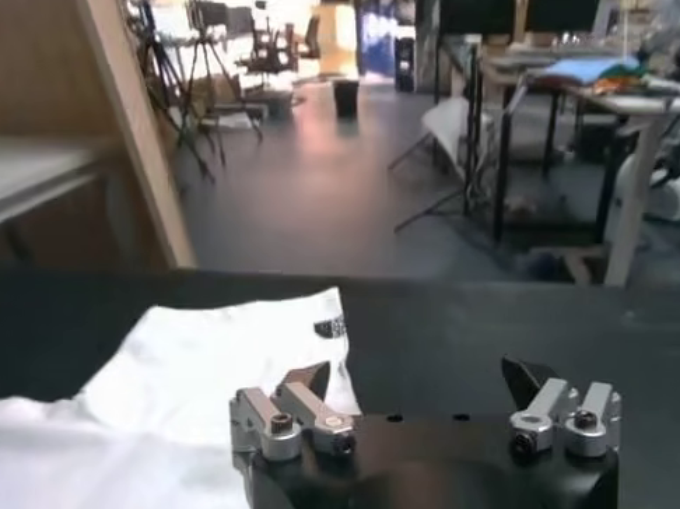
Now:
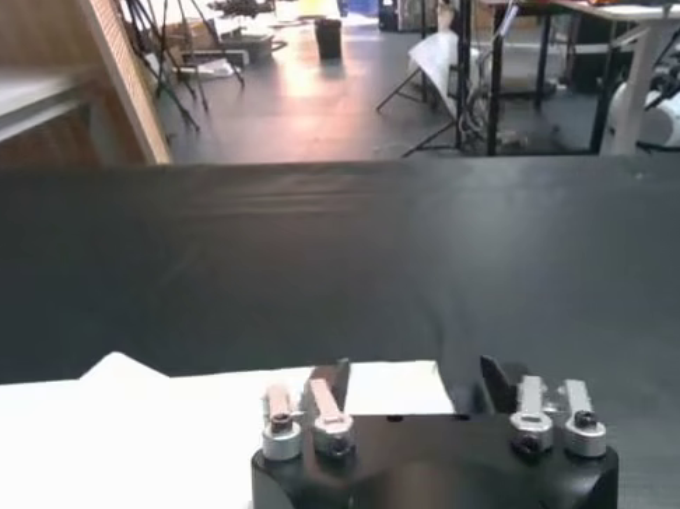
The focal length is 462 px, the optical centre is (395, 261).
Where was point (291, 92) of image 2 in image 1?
[307, 149]
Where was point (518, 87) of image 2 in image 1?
[527, 153]
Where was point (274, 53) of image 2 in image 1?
[293, 109]
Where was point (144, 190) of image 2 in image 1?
[140, 303]
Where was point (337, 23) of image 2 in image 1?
[355, 83]
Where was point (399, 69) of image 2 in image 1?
[412, 130]
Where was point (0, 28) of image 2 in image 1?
[34, 99]
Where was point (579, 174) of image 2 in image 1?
[573, 309]
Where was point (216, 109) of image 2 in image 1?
[232, 162]
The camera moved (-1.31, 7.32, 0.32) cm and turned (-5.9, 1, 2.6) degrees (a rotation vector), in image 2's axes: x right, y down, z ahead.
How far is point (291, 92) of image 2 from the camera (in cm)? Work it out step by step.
Same point in image 1: (307, 149)
Lens distortion: small
Corrected for the turn = (307, 149) rotated by (5.9, -1, -2.6) degrees = (289, 101)
Shift in y = 101 − 92 = 9 px, too small to triangulate
Depth by eye ≈ 373.9 cm
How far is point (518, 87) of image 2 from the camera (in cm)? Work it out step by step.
Same point in image 1: (527, 153)
Lens distortion: small
Corrected for the turn = (527, 153) rotated by (5.9, -1, -2.6) degrees = (516, 96)
Shift in y = 96 − 87 = 9 px, too small to triangulate
Depth by eye ≈ 336.4 cm
